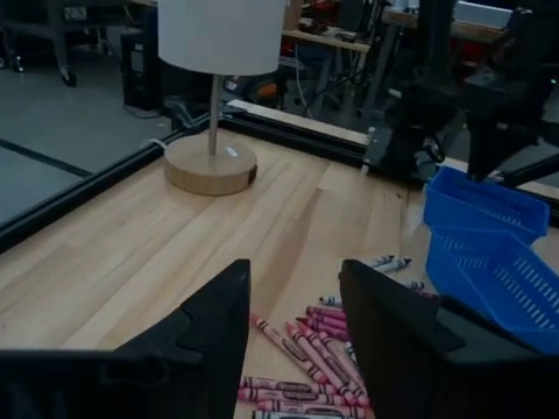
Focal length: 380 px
To point right at the lamp, I need to shift 6 centimetres to the left and 10 centimetres up.
Measured at the fingertips, my distance to the crayon at (283, 343) is 25 centimetres.
Depth-wise, along the approach, the lamp lies in front of the fingers by 37 centimetres.
